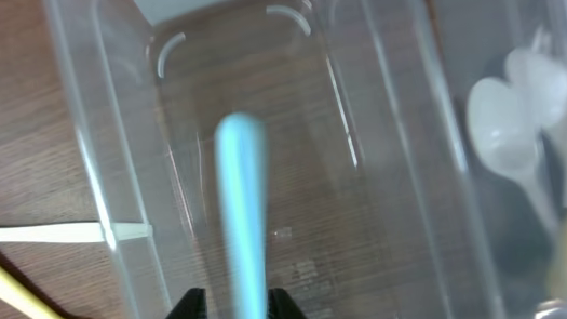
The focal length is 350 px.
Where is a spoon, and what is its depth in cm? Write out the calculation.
Location: (500, 129)
Opposite edges: (477, 83), (555, 239)
Size in the image = sqrt((555 - 477)^2 + (239 - 83)^2) = 174 px
Real size: about 10.9 cm
Distance = focal length * real size / size in the image = 350 * 10.9 / 174 = 21.9 cm
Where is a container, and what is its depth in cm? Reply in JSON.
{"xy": [337, 60], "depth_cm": 22.4}
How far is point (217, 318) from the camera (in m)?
0.23
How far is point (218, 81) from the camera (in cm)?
23.0
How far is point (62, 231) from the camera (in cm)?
23.8
